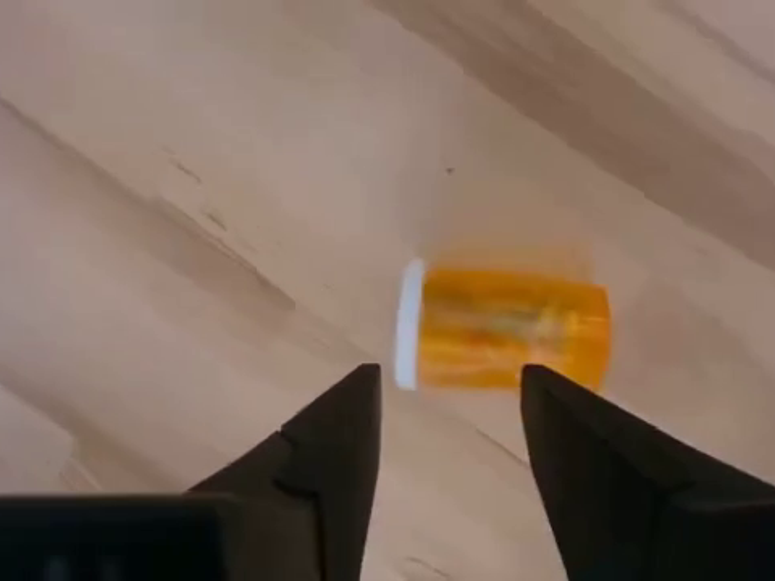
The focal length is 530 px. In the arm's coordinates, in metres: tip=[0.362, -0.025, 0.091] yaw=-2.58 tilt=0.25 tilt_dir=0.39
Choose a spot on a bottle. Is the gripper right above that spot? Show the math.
Bottle: at (504, 330)
Where the gripper would land: (488, 291)
Offset right in the picture ≈ 0.005 m
Offset up in the picture ≈ -0.010 m
Picture right, in the arm's axes = (cos(yaw), sin(yaw)) = (cos(-2.58), sin(-2.58)) = (-0.846, -0.533)
Picture up, in the arm's axes = (-sin(yaw), cos(yaw)) = (0.533, -0.846)
Move = offset right × picture right + offset up × picture up = 0.005 × (-0.846, -0.533) + (-0.010) × (0.533, -0.846) = (-0.010, 0.006) m
Goal = tip + move = (0.362, -0.025) + (-0.010, 0.006) = (0.352, -0.019) m
Distance to move = √((-0.010)² + 0.006²) = 0.012 m
Lined up (within 0.02 m)? 0.012 < 0.02, so yes
